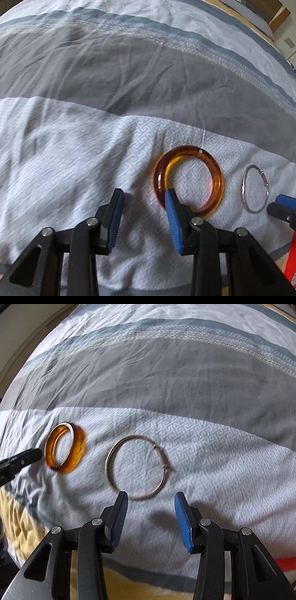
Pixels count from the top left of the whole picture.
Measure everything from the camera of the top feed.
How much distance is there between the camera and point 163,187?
0.136 meters

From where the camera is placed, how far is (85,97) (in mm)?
146

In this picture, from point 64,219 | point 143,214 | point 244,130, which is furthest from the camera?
point 244,130

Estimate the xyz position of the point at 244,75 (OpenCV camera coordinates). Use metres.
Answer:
(0.209, -0.160, 0.258)

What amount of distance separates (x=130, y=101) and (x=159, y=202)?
10.9 centimetres

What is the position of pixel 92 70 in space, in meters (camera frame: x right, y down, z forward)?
(-0.067, -0.093, 0.159)

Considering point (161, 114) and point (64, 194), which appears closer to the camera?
point (64, 194)

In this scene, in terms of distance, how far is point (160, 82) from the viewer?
182mm

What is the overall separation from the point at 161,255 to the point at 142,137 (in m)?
0.117

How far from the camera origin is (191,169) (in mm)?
153

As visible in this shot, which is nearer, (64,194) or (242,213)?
(64,194)

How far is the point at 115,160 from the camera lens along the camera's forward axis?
0.435 feet

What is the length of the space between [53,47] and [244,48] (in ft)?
1.691

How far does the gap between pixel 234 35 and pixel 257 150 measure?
18.02 inches

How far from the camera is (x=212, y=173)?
15.6 cm

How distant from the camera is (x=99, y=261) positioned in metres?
0.099

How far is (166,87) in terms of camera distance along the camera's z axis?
0.181 m

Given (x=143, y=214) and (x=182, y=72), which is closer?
(x=143, y=214)

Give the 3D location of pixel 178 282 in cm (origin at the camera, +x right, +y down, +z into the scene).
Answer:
(3.3, 13.9, 11.2)

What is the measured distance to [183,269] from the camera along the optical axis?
11.7cm

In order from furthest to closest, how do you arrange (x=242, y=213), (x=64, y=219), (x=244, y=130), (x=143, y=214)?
(x=244, y=130) → (x=242, y=213) → (x=143, y=214) → (x=64, y=219)

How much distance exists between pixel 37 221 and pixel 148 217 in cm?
10.1

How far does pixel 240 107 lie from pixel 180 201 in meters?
0.182
